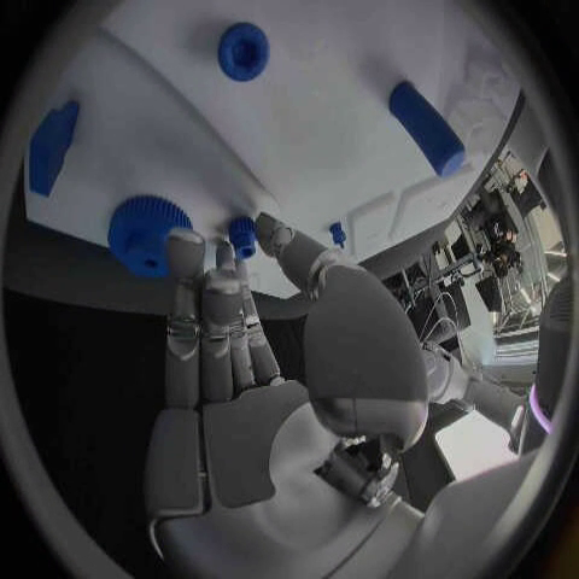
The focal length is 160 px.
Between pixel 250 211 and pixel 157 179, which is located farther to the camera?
pixel 250 211

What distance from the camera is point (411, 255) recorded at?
407mm

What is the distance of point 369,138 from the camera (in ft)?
0.23

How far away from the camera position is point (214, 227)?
11.3 centimetres

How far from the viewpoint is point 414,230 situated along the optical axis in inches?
8.96

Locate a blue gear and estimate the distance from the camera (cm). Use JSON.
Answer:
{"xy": [147, 233], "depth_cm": 7.3}

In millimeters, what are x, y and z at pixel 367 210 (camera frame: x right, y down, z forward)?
(81, -62, 141)

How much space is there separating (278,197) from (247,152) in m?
0.04

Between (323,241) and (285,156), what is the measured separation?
4.70 inches

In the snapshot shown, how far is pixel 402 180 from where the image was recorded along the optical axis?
0.376 feet

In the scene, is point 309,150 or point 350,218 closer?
point 309,150

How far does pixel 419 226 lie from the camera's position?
215mm

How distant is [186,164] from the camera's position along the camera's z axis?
65mm

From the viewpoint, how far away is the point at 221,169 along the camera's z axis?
7.6cm

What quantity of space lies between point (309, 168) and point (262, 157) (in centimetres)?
3.2

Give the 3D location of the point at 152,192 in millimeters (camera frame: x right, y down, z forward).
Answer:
(-75, -44, 68)

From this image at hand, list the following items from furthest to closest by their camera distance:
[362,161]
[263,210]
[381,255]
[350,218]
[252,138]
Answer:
[381,255], [350,218], [263,210], [362,161], [252,138]

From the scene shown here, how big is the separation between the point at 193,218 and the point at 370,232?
7.44 inches
